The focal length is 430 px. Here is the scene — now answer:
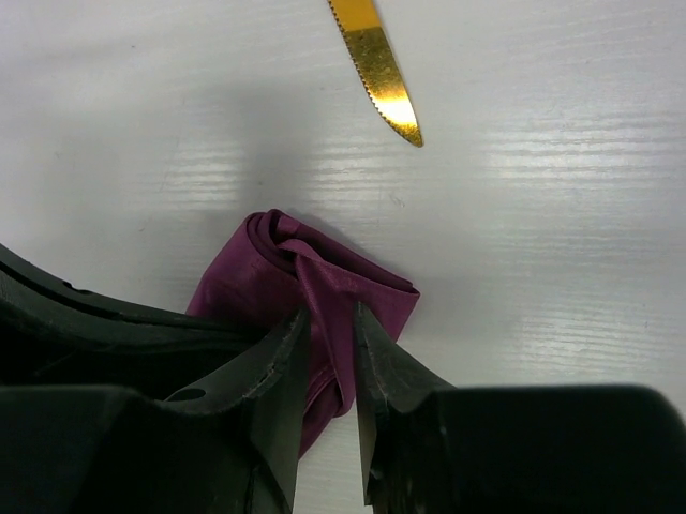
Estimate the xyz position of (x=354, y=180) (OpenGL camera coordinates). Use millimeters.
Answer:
(4, 33, -178)

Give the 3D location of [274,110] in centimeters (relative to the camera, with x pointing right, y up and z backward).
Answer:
(-3.0, 6.4, -18.0)

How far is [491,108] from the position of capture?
160mm

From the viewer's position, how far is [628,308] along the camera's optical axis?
16.1cm

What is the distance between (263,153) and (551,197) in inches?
4.69

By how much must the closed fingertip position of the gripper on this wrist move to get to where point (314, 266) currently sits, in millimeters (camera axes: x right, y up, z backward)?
(-7, 17, -17)

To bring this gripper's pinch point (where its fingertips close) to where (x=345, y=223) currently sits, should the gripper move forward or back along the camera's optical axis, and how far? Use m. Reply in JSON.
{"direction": "forward", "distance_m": 0.033}

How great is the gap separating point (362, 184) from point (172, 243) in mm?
97

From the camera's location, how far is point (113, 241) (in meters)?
0.211

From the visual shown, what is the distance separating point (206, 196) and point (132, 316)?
0.237 feet

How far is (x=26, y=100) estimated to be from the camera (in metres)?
0.208

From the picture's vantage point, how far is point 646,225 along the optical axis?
15.5 centimetres

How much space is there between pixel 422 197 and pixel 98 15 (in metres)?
0.169

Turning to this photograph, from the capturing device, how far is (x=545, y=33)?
151 mm

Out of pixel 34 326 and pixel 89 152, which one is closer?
pixel 34 326

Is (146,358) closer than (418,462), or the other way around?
(418,462)

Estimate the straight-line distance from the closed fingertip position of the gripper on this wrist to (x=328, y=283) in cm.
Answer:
1.9

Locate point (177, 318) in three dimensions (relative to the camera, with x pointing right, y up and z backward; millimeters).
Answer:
(-61, -21, -154)

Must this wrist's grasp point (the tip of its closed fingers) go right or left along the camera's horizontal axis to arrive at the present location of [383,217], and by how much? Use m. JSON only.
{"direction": "right", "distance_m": 0.021}

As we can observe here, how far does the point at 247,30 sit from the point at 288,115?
0.128 feet

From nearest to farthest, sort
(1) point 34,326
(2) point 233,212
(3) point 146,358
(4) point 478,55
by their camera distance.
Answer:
1. (1) point 34,326
2. (3) point 146,358
3. (4) point 478,55
4. (2) point 233,212

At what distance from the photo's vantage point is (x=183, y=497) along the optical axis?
5.1 cm

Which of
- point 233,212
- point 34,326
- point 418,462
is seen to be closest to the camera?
point 418,462

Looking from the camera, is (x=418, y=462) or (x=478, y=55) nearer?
(x=418, y=462)

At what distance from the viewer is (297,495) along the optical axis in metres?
0.213

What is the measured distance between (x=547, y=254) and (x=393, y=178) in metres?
0.067

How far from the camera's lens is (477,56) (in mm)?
158
